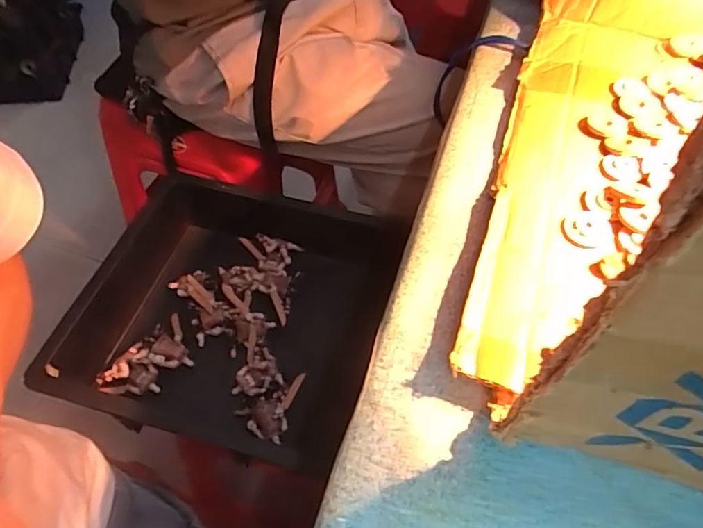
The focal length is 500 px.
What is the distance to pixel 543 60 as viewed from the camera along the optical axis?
42.4cm

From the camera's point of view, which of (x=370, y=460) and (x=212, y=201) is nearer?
(x=370, y=460)

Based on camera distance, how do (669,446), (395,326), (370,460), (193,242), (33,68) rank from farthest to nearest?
1. (33,68)
2. (193,242)
3. (395,326)
4. (370,460)
5. (669,446)

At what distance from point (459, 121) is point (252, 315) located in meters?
0.338

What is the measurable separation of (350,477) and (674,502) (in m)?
0.151

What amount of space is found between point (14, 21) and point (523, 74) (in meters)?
1.585

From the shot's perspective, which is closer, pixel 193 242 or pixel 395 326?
pixel 395 326

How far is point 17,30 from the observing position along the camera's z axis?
56.63 inches

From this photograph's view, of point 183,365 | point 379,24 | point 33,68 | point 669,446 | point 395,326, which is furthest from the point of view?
point 33,68

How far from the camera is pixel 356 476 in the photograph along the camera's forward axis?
24.6 cm

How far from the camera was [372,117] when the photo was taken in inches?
23.72

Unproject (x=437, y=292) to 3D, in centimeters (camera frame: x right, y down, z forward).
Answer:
(5.2, 1.7, 30.7)

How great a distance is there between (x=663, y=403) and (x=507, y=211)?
16.7 centimetres

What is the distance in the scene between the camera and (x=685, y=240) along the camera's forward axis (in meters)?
0.111

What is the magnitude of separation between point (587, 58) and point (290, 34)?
13.62 inches

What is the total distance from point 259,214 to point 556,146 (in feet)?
1.317

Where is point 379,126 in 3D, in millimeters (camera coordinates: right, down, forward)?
(34, -167, 608)

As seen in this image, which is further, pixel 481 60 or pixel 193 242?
pixel 193 242

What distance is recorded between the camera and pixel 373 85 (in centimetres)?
59.2

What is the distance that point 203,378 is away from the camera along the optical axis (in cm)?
59.5

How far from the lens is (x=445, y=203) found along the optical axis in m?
0.347

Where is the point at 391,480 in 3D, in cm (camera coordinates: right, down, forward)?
(1.9, 10.3, 24.4)

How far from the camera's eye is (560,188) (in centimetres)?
34.3
